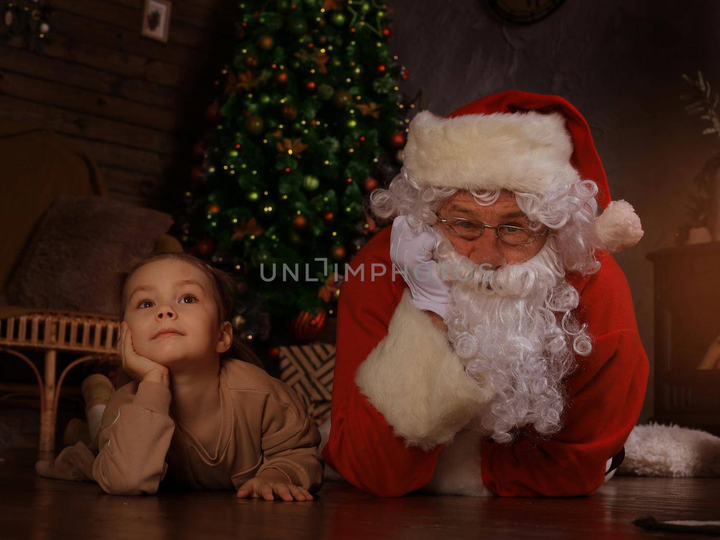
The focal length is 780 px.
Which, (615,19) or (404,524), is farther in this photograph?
(615,19)

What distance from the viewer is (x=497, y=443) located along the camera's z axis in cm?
164

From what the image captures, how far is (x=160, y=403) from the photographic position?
143 centimetres

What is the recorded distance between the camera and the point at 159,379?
146cm

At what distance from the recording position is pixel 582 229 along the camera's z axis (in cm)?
151

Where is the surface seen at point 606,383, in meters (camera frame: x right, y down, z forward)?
(0.48, 0.22, 1.51)

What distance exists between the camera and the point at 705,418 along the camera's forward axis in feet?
11.0

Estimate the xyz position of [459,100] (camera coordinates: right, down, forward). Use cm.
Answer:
(59, -101, 467)

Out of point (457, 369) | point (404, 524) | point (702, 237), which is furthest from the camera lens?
point (702, 237)

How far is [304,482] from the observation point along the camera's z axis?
149cm

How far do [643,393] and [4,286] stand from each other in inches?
103

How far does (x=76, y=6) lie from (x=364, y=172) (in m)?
1.74

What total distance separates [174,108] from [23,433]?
1907mm

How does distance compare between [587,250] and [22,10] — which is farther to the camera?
[22,10]

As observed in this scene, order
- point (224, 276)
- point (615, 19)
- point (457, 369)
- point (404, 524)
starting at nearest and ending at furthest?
point (404, 524), point (457, 369), point (224, 276), point (615, 19)

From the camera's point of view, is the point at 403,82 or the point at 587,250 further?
the point at 403,82

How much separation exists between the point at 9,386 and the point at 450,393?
2606 mm

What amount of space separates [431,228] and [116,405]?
2.34ft

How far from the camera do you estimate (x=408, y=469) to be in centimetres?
150

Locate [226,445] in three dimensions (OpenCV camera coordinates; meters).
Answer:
(-0.27, 0.35, 1.56)

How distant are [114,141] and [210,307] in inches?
116

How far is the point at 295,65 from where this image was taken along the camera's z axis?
3.90 m

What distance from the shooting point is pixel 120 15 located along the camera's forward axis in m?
4.23
